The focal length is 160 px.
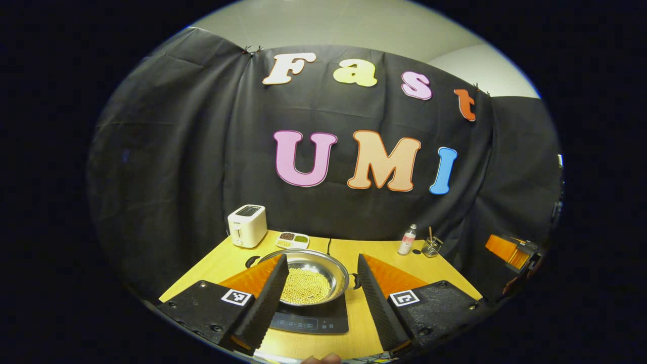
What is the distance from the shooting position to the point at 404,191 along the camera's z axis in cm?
73.0

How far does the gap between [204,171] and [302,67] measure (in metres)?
0.78

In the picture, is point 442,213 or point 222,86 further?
point 442,213

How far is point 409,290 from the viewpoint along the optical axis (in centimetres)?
6.3

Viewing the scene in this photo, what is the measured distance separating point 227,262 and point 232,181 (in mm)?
476

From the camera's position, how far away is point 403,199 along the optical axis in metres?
0.74

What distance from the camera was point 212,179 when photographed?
2.238 feet

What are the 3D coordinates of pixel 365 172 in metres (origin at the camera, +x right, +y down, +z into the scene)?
(0.192, -0.072, 0.722)

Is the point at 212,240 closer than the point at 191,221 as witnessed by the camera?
No

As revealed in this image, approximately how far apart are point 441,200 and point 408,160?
0.34 m

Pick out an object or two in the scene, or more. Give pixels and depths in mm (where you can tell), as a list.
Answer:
- toaster (246,225): 576 mm
- induction cooktop (313,319)

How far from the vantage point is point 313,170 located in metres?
0.74

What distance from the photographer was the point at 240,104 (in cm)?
68.9

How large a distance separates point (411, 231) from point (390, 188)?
255mm

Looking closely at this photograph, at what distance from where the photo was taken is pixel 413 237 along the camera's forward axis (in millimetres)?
630

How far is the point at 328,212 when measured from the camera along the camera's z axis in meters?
0.78

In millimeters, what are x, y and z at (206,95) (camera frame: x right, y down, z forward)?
(-586, -516, 522)
